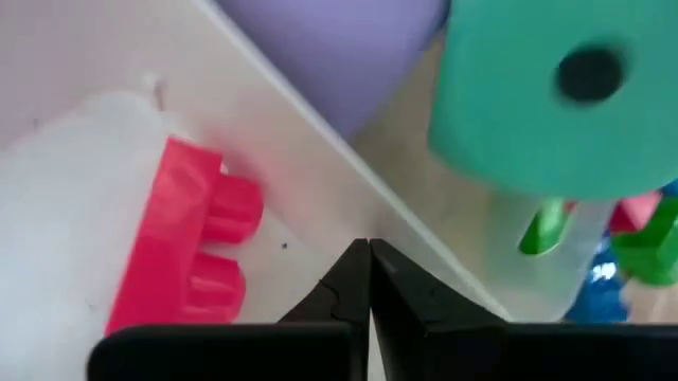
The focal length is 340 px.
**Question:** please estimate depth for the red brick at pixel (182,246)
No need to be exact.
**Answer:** 11 cm

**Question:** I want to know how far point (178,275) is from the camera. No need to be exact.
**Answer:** 10 cm

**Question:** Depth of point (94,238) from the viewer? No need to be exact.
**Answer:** 13 cm

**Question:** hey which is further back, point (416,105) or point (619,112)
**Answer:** point (416,105)

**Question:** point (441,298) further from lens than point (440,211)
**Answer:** nope

